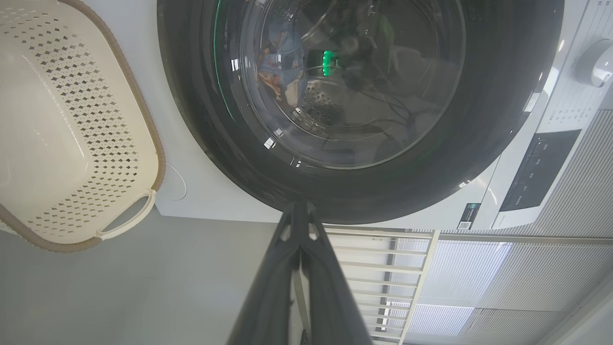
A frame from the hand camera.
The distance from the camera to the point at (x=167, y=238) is 22.7 inches.
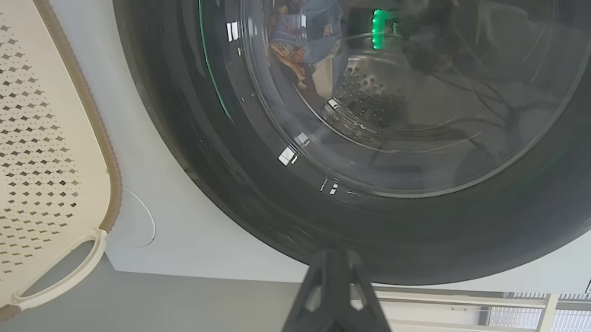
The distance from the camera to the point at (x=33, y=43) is 14.7 inches.
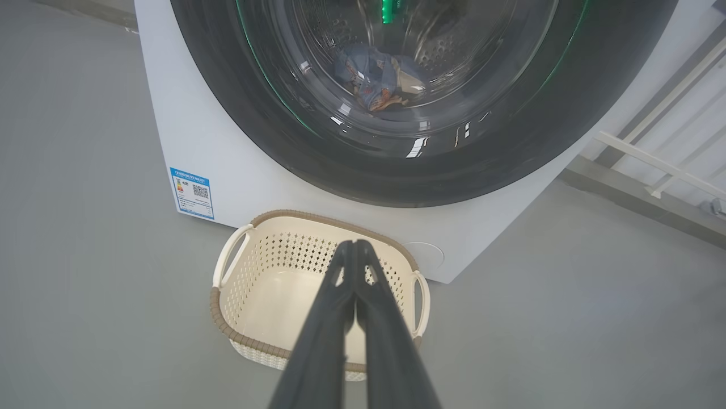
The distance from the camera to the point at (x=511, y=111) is 11.9 inches.
